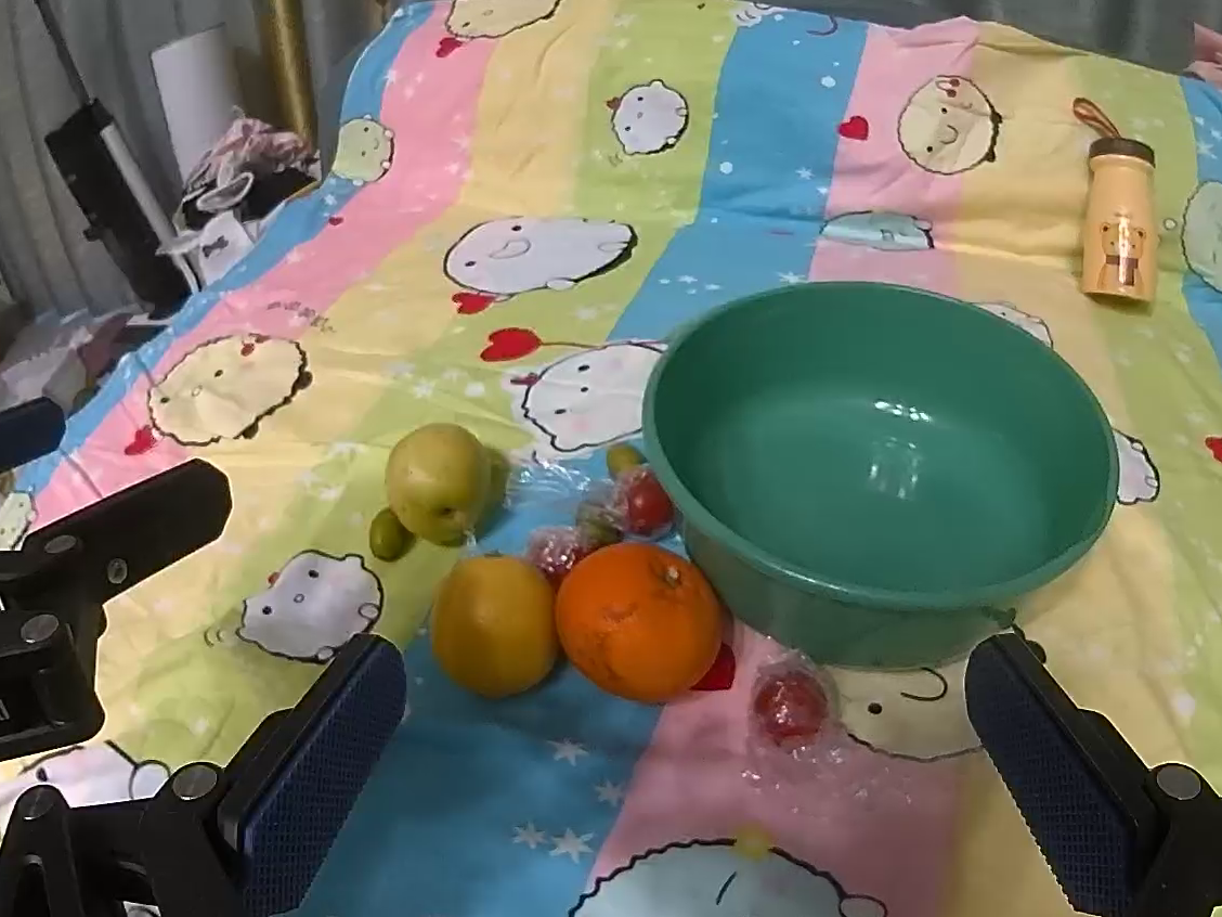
Prompt: With 12 o'clock as straight ahead, which is closer to the direction of the cream bear bottle at <1122, 165> for a viewer in front of the camera looking back at it: 9 o'clock or 3 o'clock?
Response: 9 o'clock

Prompt: If this picture were rotated 180 degrees, would the orange at <635, 615> end up to the left or right of the cream bear bottle at <1122, 165>?
Response: Right

Prompt: If a point cloud filter discards everything nearer than a cutoff distance, which of the yellow citrus fruit at <490, 630> or the cream bear bottle at <1122, 165> could survive while the other is cut?
Response: The cream bear bottle

Prompt: Sorting items by how far they are from the camera, farthest first, does the orange at <635, 615> come after the cream bear bottle at <1122, 165>?
Response: Yes

